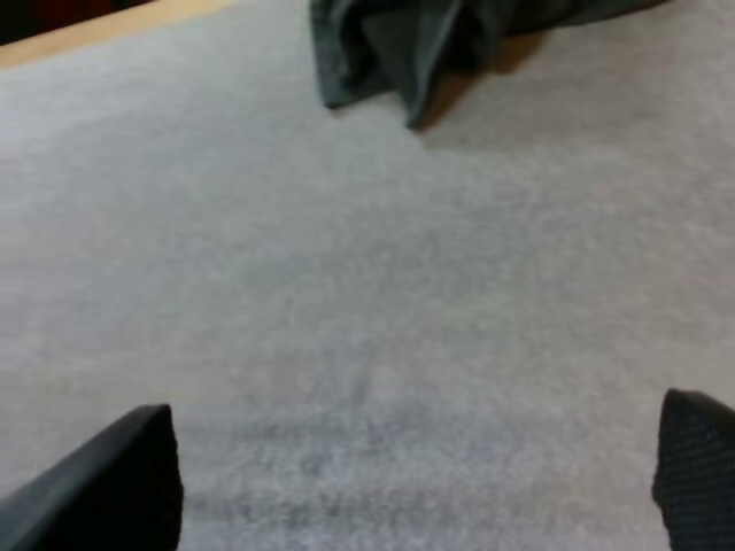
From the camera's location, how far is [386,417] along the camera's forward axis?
351 millimetres

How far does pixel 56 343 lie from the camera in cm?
48.9

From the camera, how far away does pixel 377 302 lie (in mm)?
407

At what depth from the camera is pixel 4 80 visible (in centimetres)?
87.7

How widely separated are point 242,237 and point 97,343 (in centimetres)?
12.1

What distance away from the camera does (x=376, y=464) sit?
335 mm

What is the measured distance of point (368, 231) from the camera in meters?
0.45

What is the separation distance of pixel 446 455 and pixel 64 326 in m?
0.31

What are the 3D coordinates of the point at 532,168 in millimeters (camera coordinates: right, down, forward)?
(98, -74, 439)

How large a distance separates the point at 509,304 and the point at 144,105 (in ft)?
1.58

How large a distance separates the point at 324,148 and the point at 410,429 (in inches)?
10.59

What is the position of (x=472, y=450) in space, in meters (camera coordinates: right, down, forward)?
(0.044, 0.075, 0.322)

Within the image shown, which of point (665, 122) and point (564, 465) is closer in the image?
point (564, 465)

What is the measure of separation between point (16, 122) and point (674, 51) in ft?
2.21

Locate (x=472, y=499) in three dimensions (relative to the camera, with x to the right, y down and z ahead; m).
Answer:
(0.042, 0.093, 0.307)

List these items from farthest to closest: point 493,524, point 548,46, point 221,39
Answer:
point 221,39, point 548,46, point 493,524

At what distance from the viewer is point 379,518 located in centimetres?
31.7

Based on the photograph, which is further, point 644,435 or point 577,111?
point 577,111

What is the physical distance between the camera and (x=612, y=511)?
0.930 feet

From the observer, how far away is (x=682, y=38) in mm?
475

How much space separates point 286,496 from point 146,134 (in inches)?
16.96

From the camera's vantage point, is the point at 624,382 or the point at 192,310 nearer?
the point at 624,382

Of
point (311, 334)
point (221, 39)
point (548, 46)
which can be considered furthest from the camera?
point (221, 39)
